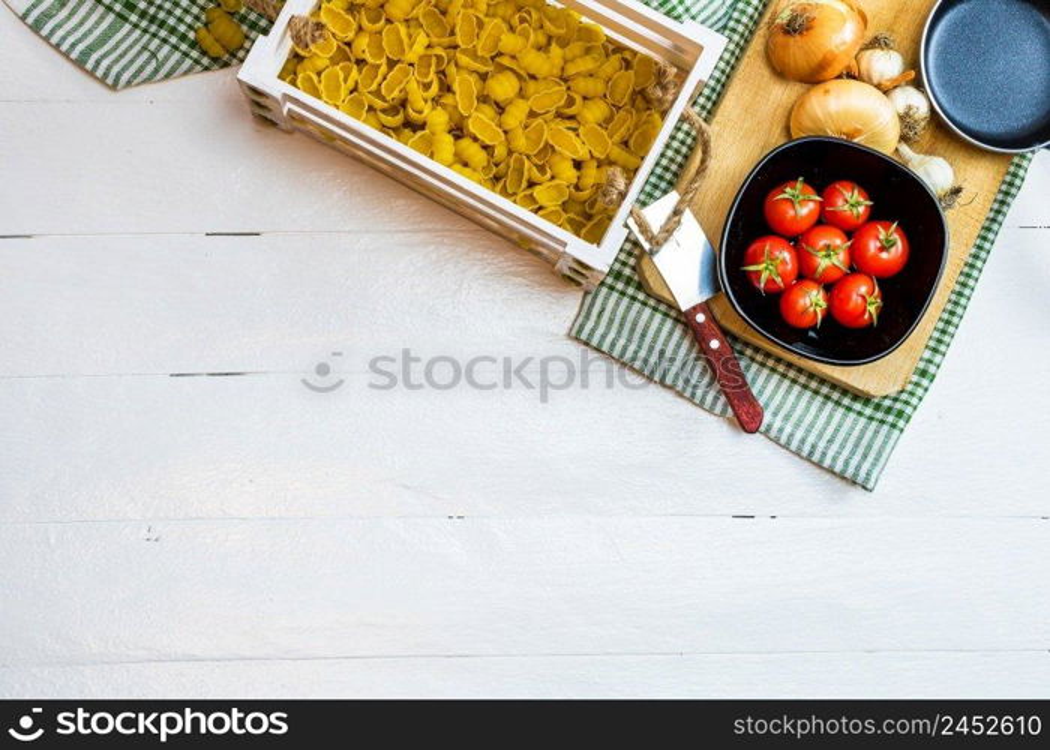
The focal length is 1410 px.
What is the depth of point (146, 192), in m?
1.109
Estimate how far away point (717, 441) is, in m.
1.112
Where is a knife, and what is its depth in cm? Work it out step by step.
Location: (693, 302)
Edge pixels: (660, 200), (753, 431)
Size in pixels = √((753 - 660)² + (431 - 200)²) = 249 px
True size ≈ 18.5 cm
Depth = focal length · true size / size in pixels = 1410 · 18.5 / 249 = 104.8 cm
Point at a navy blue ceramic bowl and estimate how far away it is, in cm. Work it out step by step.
Location: (887, 206)
Edge pixels: (770, 152), (905, 338)
Size in pixels = √((905 - 770)² + (338 - 152)²) = 230 px
True size ≈ 16.8 cm
Depth = focal length · true size / size in pixels = 1410 · 16.8 / 230 = 103.0 cm
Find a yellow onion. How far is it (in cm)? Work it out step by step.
Location: (848, 114)
Edge pixels: (795, 104), (899, 123)
Size in pixels = √((899 - 795)² + (123 - 104)²) = 106 px
True size ≈ 7.7 cm
Depth = focal length · true size / size in pixels = 1410 · 7.7 / 106 = 102.4 cm
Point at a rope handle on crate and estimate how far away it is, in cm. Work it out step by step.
Location: (684, 180)
Edge pixels: (650, 251), (708, 125)
Size in pixels = √((708 - 650)² + (251 - 125)²) = 139 px
True size ≈ 9.9 cm
Depth = focal length · true size / size in pixels = 1410 · 9.9 / 139 = 100.4 cm
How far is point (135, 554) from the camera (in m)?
1.110
